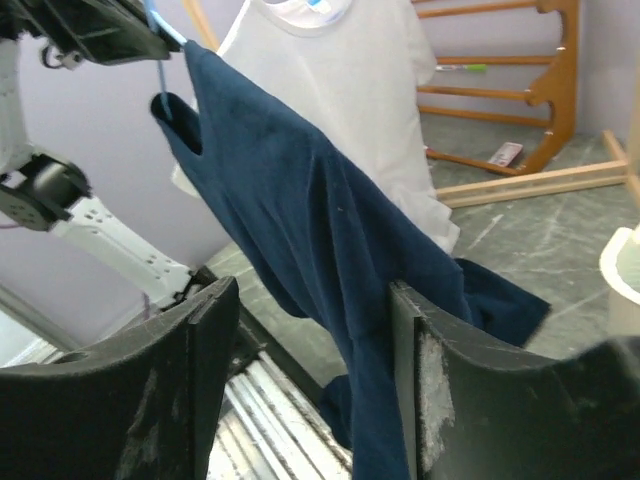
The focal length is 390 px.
Relative to the point at (211, 327), the point at (470, 127) is further back by 82.3 cm.
Comparing how far the point at (465, 90) and the point at (141, 36) are from the camera, the nearer is the point at (141, 36).
The camera's distance to the point at (276, 433) comes out to 55.6 cm.
The estimated distance from the point at (276, 433) to the point at (465, 90) is 68.3 cm.
Of the point at (418, 422) and the point at (513, 66), the more distant from the viewpoint is the point at (513, 66).
The actual distance between the point at (513, 66) and the point at (211, 327) is close to 83.3 cm.
The distance from the point at (470, 127) to the point at (141, 36) is 82.8 cm.
